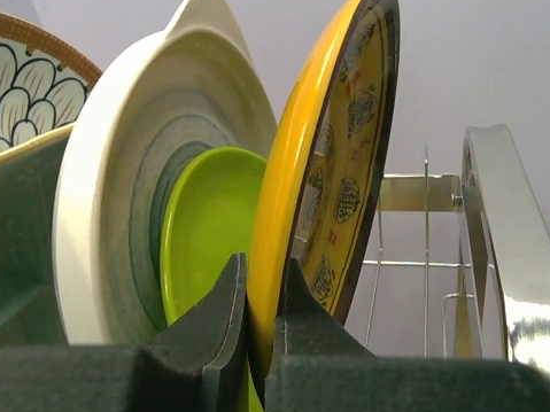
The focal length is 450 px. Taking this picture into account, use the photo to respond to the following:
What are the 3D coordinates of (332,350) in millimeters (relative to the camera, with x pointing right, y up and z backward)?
(10, -24, -74)

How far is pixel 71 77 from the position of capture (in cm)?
28.7

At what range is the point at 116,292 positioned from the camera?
0.14 metres

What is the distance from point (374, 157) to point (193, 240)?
9.5 cm

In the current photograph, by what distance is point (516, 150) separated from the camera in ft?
0.69

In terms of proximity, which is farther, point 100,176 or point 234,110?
point 234,110

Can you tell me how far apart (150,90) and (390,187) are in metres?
0.19

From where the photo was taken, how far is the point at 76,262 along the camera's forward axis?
0.13 metres

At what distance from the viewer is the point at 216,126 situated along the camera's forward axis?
9.33 inches

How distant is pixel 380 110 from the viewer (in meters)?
0.21

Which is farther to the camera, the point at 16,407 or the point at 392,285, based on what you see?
the point at 392,285

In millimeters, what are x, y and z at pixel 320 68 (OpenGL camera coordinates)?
(11, 32, -105)

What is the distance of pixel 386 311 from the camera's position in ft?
1.72

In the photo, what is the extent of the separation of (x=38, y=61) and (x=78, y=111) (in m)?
0.04

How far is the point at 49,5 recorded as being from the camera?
0.59m

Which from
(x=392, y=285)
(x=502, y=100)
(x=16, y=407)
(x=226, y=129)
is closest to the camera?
(x=16, y=407)

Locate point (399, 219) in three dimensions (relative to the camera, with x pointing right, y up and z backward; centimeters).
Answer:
(12.8, -1.4, -45.9)

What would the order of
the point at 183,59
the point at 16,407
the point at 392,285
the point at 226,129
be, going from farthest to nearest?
the point at 392,285 → the point at 226,129 → the point at 183,59 → the point at 16,407

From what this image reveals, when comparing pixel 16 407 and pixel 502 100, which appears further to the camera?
pixel 502 100

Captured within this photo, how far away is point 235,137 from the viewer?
0.26 m

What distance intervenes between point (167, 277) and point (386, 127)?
12.2cm

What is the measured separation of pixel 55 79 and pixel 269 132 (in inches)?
5.37
